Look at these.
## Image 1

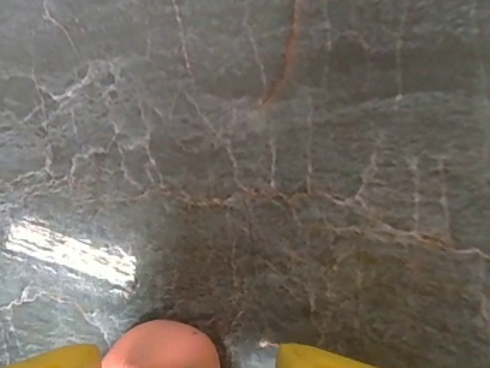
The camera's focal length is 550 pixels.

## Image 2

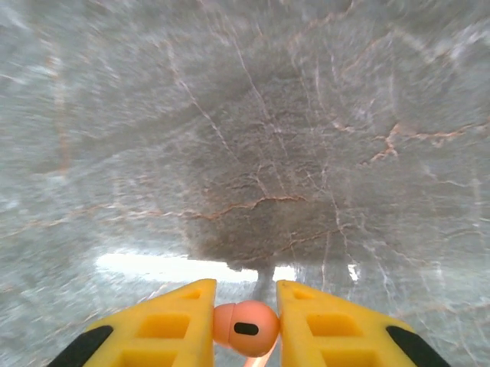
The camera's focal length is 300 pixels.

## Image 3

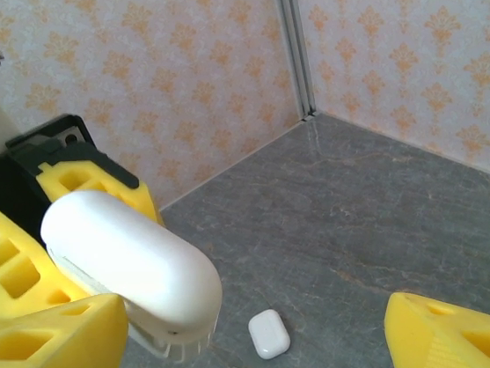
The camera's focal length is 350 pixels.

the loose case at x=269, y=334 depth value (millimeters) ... 435
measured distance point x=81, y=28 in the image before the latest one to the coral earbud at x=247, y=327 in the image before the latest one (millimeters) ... 100
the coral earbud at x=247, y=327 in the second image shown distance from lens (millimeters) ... 80
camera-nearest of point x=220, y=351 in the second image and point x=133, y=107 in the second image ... point x=133, y=107 in the second image
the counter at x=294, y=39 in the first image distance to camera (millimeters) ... 86
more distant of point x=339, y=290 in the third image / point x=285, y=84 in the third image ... point x=285, y=84 in the third image
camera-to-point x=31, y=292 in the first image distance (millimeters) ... 109
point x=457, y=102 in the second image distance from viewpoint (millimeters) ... 90
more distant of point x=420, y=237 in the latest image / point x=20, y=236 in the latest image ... point x=420, y=237 in the latest image
